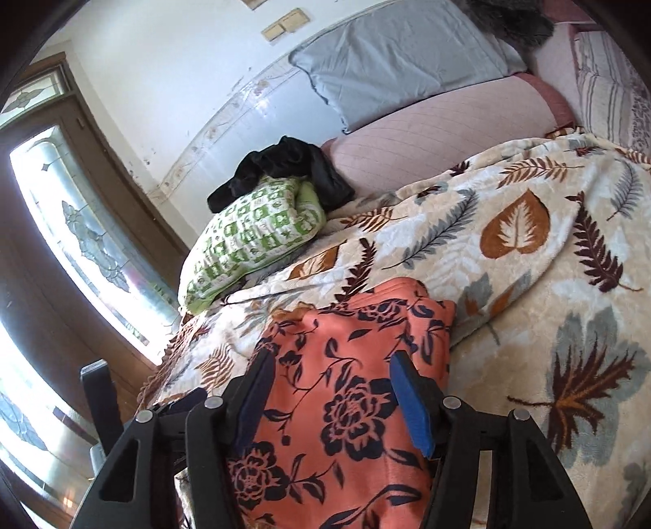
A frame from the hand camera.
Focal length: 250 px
### Report the depth value at the point at (178, 358). Measure in inches.
23.0 inches.

### I want the depth gap: how far behind the point at (269, 291) is the point at (123, 279) (inches)?
12.3 inches.

### In terms of depth, which comes first from the camera: the point at (459, 197) or the point at (355, 386)?
The point at (355, 386).

### From the camera's point of view, how much farther is the point at (178, 324) than the point at (349, 263) (inches)?
22.3 inches.

### Any idea how far the point at (349, 263) is from the point at (355, 386) (inches)?
12.0 inches.

